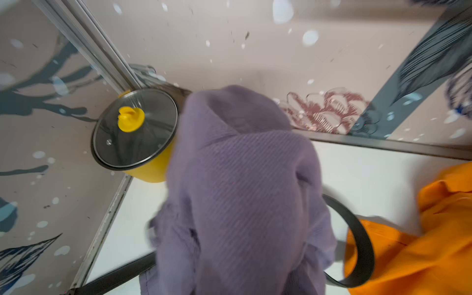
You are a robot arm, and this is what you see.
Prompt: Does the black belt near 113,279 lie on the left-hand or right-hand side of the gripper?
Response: left

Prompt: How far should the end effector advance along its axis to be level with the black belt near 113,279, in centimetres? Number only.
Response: 10.8

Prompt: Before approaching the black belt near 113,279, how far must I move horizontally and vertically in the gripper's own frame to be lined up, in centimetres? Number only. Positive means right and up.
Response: (-22.6, -26.2)

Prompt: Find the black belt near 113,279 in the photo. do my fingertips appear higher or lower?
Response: higher

